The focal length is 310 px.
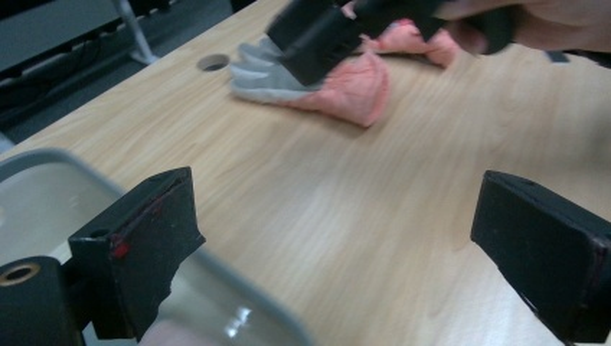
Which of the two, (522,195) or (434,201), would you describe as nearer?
(522,195)

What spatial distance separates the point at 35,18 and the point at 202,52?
1.242 metres

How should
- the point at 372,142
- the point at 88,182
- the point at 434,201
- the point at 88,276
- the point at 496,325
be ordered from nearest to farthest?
the point at 88,276
the point at 496,325
the point at 88,182
the point at 434,201
the point at 372,142

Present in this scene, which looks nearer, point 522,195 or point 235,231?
point 522,195

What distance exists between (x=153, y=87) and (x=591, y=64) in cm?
59.0

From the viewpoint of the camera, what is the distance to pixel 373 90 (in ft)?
1.074

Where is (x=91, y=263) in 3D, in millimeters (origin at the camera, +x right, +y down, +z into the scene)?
(-42, 18, 61)

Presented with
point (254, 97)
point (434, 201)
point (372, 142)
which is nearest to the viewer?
point (434, 201)

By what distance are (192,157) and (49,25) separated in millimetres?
1450

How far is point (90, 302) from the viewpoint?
2.48 inches

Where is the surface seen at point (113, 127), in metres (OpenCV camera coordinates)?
(-0.236, -0.056, 0.381)

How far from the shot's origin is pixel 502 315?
0.719ft

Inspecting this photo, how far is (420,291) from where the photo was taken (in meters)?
0.233

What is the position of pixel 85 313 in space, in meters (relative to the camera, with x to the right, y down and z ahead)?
(-0.044, 0.028, 0.062)

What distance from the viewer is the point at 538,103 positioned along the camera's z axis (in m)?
0.366

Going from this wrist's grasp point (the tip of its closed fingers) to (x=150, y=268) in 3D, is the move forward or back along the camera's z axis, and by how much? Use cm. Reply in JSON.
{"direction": "back", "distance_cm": 4.1}

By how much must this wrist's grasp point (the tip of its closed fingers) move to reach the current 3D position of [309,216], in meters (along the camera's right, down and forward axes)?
(-0.006, 0.032, 0.168)

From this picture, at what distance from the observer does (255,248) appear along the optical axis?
26.4 cm

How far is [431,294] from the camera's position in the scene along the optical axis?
231 mm

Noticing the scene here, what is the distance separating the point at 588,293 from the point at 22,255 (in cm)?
34.1

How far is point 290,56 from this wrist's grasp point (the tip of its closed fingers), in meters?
0.081

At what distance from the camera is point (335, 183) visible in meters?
0.304

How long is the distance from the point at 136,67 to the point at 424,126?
1.714 m

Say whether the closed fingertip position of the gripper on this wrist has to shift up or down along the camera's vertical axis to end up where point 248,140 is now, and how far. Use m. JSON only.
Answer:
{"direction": "up", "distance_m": 0.044}

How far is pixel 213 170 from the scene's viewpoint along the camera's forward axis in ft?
1.064

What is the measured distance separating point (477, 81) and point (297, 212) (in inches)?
11.74

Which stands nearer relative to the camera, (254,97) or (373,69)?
(373,69)
